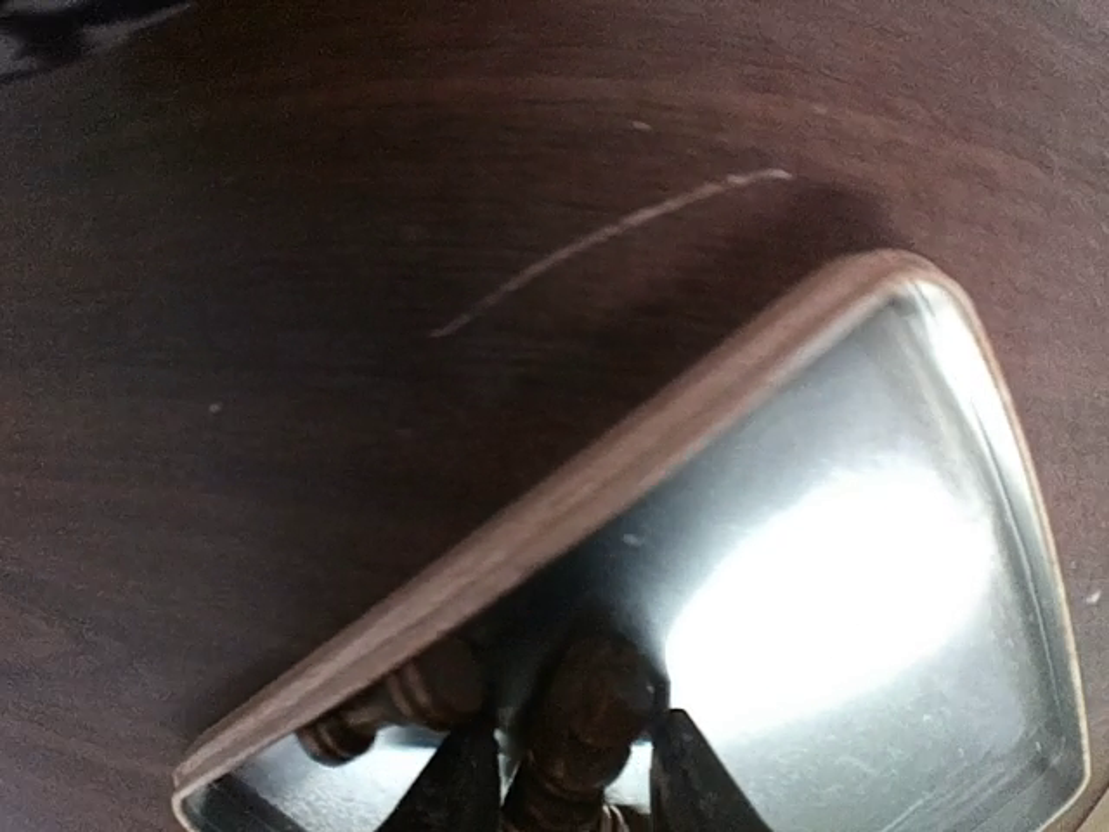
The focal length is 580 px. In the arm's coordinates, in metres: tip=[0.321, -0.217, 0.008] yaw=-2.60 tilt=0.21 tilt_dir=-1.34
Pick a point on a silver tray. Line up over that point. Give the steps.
Silver tray: pixel (834, 571)
Going straight down, the gripper lands at: (576, 735)
Gap right in the picture: about 0.043 m
Gap up in the picture: about 0.030 m
Picture right, in the arm's axes = (cos(yaw), sin(yaw)) = (cos(-2.60), sin(-2.60)) = (-0.857, -0.516)
Picture up, in the arm's axes = (-sin(yaw), cos(yaw)) = (0.516, -0.857)
Move = gap right * picture right + gap up * picture up = 0.043 * (-0.857, -0.516) + 0.030 * (0.516, -0.857) = (-0.021, -0.048) m
Goal = tip + move = (0.321, -0.217) + (-0.021, -0.048) = (0.300, -0.265) m
Length of the move = sqrt((-0.021)^2 + (-0.048)^2) = 0.052 m
Already lined up (within 0.02 m)? 0.052 >= 0.02, so no
